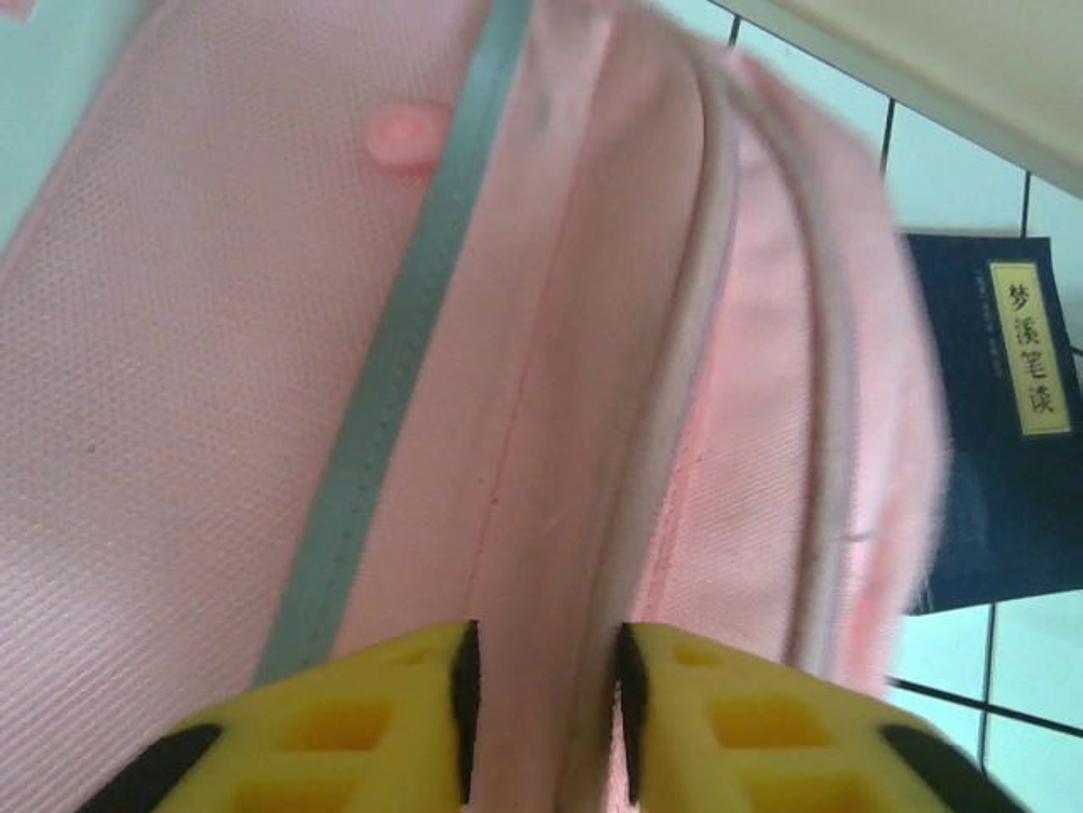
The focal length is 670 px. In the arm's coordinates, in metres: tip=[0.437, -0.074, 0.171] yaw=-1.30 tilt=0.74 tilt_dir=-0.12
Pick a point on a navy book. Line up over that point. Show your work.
Navy book: at (1012, 512)
Spot straight below the gripper: (401, 596)
Error right in the picture ≈ 0.296 m
Error up in the picture ≈ 0.035 m
Picture right, in the arm's axes = (cos(yaw), sin(yaw)) = (cos(-1.30), sin(-1.30)) = (0.267, -0.964)
Picture up, in the arm's axes = (-sin(yaw), cos(yaw)) = (0.964, 0.267)
Move = error right · picture right + error up · picture up = 0.296 · (0.267, -0.964) + 0.035 · (0.964, 0.267) = (0.113, -0.276) m
Target = tip + move = (0.437, -0.074) + (0.113, -0.276) = (0.550, -0.350) m
Distance to move = √(0.113² + (-0.276)²) = 0.298 m
Lined up to begin with (within 0.02 m)? 0.298 ≥ 0.02, so no
